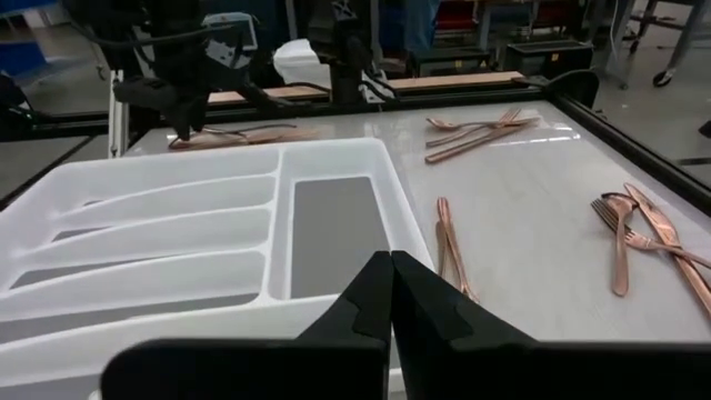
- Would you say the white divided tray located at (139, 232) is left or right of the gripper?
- left
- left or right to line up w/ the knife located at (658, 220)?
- right
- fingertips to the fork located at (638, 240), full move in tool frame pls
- 0.260 meters to the right, 0.099 meters down, 0.213 meters forward
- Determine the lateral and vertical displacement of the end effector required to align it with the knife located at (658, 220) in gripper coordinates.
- 0.296 meters to the right, 0.089 meters down
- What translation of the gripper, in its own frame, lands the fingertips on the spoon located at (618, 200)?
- 0.270 meters to the right, 0.077 meters down, 0.264 meters forward
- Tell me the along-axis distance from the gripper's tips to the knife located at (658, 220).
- 0.239 meters
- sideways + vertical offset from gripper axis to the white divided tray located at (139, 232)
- 0.220 meters to the left, 0.093 meters down
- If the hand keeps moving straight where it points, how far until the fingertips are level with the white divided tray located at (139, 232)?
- 0.216 meters
